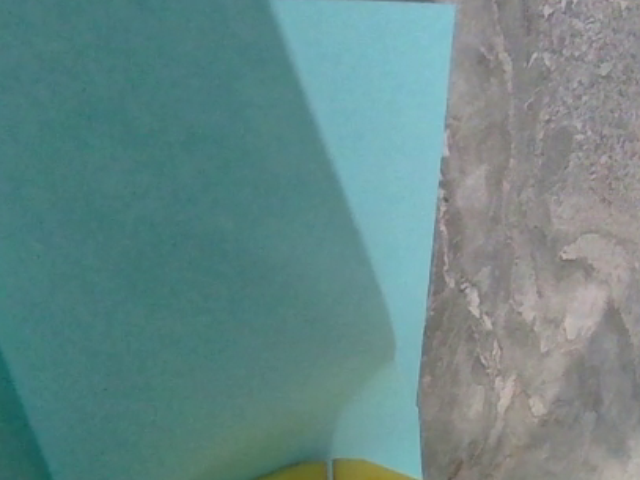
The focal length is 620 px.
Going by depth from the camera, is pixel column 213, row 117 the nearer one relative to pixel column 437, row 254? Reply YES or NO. YES
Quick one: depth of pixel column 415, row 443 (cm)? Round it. 11
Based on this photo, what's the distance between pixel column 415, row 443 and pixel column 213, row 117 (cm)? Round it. 7
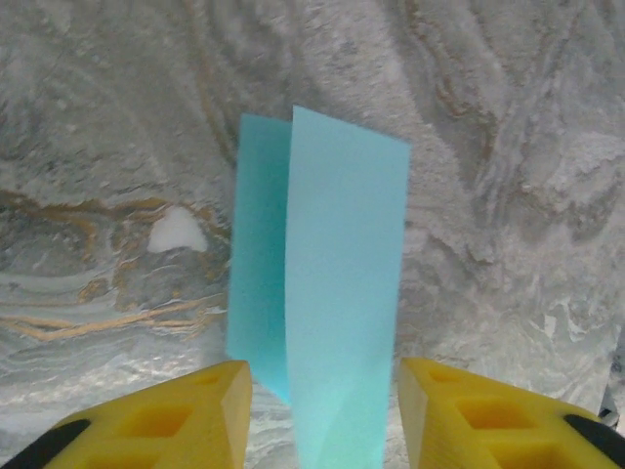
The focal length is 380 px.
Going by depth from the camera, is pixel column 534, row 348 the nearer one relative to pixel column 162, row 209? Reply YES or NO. NO
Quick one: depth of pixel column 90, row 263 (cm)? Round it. 13
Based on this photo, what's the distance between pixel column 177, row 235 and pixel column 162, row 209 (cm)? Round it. 1
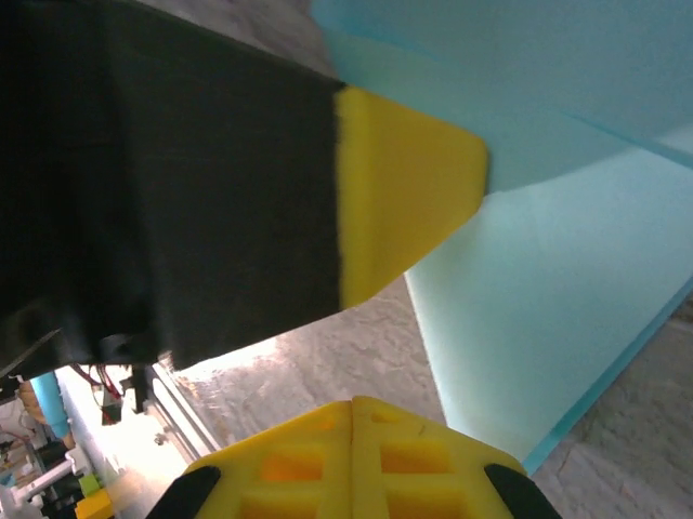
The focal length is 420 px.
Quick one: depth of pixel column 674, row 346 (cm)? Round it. 7
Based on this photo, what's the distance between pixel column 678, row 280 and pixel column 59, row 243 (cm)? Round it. 10
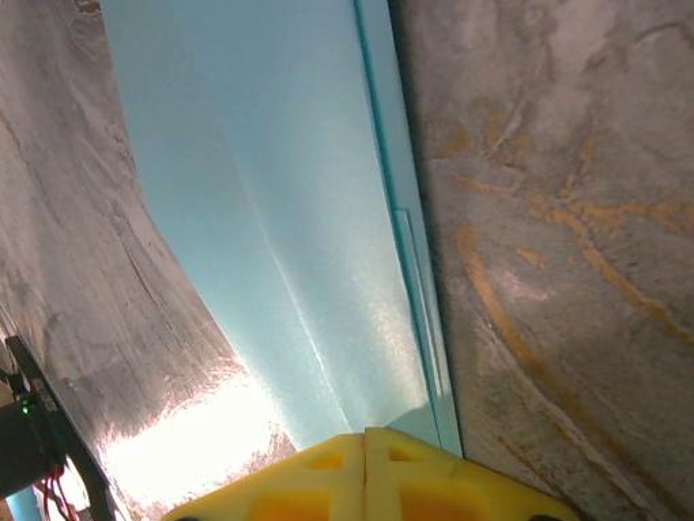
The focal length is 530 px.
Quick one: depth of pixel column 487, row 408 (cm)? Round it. 7
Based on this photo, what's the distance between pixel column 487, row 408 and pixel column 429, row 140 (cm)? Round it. 4
